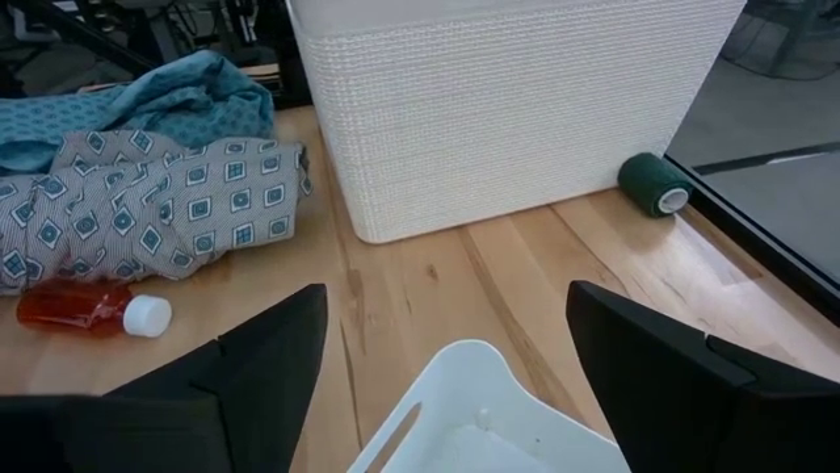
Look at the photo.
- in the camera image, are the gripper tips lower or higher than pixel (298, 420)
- In the camera image, the gripper tips appear higher than pixel (298, 420).
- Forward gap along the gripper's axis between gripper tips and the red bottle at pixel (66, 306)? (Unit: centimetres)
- I'd say 19 centimetres.
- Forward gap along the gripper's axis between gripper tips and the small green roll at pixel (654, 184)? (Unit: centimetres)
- I'd say 30 centimetres.
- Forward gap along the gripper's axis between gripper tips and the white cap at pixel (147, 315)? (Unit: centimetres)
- I'd say 18 centimetres.
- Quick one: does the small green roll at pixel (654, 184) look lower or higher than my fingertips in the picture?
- In the picture, the small green roll at pixel (654, 184) appears higher than the fingertips.
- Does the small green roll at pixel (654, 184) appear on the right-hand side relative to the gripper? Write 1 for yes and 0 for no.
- 1
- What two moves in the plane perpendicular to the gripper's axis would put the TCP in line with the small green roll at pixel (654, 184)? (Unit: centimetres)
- To center the small green roll at pixel (654, 184) on the tool axis, the gripper moves 21 centimetres right and 4 centimetres down.
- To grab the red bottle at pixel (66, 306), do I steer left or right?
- Confirmed: left.
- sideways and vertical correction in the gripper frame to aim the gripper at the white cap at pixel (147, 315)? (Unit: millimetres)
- The alignment correction needed for the white cap at pixel (147, 315) in the tool frame is 212 millimetres left and 110 millimetres down.
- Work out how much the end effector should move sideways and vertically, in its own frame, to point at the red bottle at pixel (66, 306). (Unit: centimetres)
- Aligning the claw with the red bottle at pixel (66, 306) in the tool frame takes 28 centimetres left and 11 centimetres down.
